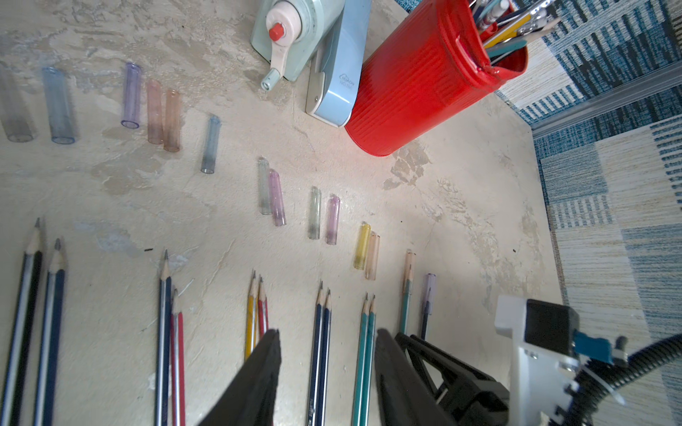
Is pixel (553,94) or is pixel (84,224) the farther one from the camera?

Pixel (553,94).

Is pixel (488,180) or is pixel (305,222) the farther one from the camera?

Pixel (488,180).

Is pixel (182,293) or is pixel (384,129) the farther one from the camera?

Pixel (384,129).

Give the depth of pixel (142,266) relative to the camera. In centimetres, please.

16.5 cm.

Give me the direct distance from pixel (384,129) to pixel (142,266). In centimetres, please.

24.6 cm.

